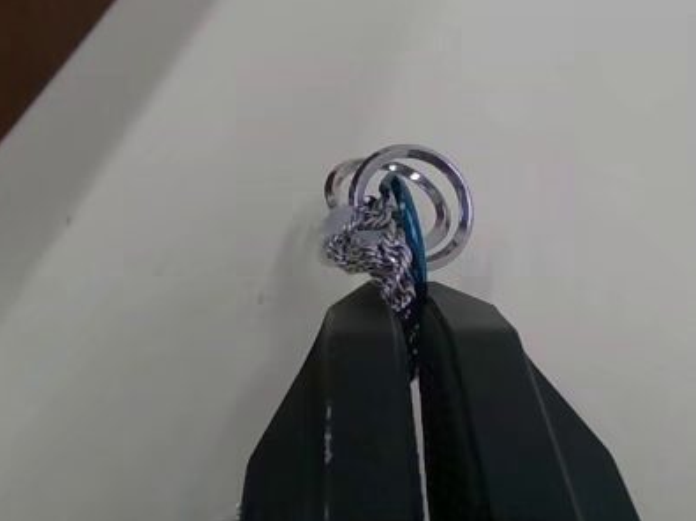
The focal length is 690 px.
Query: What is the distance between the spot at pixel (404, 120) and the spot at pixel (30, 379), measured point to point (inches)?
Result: 3.5
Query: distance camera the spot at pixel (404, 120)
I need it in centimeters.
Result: 14.9
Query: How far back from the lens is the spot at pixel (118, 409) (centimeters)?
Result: 11.0
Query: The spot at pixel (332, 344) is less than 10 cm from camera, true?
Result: Yep
